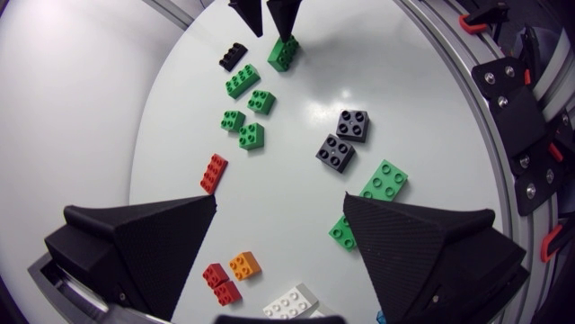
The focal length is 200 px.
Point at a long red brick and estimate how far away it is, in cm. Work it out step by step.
Pixel: (214, 174)
Endpoints: (205, 190), (221, 156)
Apparent size = sqrt((221 - 205)^2 + (190 - 156)^2) = 38 px
True size: about 6.2 cm
Depth = focal length * true size / apparent size = 200 * 6.2 / 38 = 32.6 cm
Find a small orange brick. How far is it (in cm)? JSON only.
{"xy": [243, 264], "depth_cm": 23.2}
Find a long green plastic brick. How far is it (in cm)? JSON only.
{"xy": [386, 178], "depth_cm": 17.7}
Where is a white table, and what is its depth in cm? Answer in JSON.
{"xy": [431, 100], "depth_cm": 18.4}
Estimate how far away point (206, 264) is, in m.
0.290
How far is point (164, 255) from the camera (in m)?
0.061
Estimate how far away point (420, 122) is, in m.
0.187
